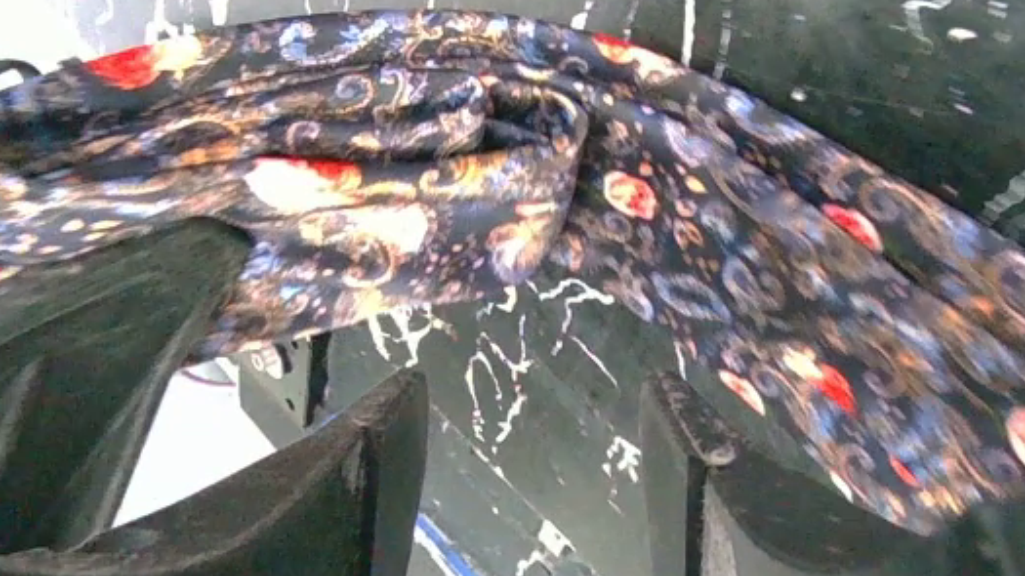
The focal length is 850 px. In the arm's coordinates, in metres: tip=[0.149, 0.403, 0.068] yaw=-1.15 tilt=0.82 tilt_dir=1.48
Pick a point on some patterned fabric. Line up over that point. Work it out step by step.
Patterned fabric: at (430, 151)
Going straight down, the gripper lands at: (672, 299)
Gap right in the image ~ -0.024 m
Gap up in the image ~ 0.038 m
Image right, in the arm's axes = (cos(yaw), sin(yaw)) = (cos(-1.15), sin(-1.15)) = (0.408, -0.913)
Image up, in the arm's axes = (-sin(yaw), cos(yaw)) = (0.913, 0.408)
Move = gap right * image right + gap up * image up = -0.024 * (0.408, -0.913) + 0.038 * (0.913, 0.408) = (0.025, 0.037) m
New position = tip + move = (0.149, 0.403) + (0.025, 0.037) = (0.174, 0.440) m
Distance to move = sqrt(0.025**2 + 0.037**2) = 0.045 m
Lined up before the move (within 0.02 m)? 0.045 >= 0.02, so no
